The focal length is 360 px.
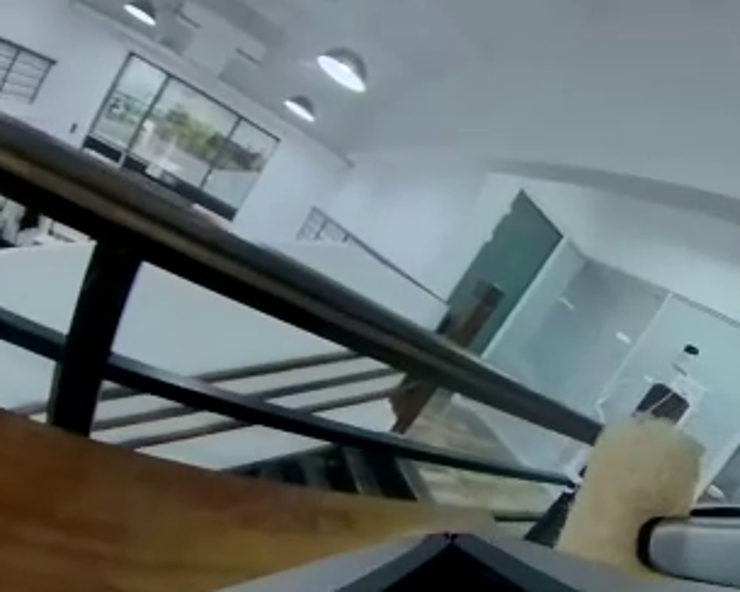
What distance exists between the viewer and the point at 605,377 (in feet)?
10.567

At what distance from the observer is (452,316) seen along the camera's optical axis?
2581 millimetres

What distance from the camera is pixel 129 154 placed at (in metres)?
6.350

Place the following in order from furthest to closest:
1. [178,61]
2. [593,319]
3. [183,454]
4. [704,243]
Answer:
[178,61] → [593,319] → [704,243] → [183,454]

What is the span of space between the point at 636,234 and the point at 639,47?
7.108ft

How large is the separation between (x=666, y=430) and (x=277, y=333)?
2.111 m

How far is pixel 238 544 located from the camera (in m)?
0.373

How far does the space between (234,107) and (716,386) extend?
26.842 feet

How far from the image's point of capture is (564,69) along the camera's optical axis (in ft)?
8.340

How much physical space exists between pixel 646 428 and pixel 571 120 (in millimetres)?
2825

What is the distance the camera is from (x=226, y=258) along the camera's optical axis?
0.436m

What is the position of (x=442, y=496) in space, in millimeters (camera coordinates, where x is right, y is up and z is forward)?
(447, -1323, 2169)

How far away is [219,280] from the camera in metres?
0.440

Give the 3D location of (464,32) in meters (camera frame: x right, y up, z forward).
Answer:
(0.888, 2.880, 3.543)

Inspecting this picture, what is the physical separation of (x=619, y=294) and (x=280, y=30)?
5.878 m

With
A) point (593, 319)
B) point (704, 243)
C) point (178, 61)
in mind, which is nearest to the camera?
point (704, 243)

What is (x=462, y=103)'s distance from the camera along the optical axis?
3717mm

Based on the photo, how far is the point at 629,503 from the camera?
0.380 ft

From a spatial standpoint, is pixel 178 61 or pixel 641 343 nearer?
pixel 641 343

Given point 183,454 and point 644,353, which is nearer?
point 183,454

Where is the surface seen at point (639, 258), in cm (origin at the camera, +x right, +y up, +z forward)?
(289.5, 50.4, 336.8)

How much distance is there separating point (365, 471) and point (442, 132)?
134.57 inches
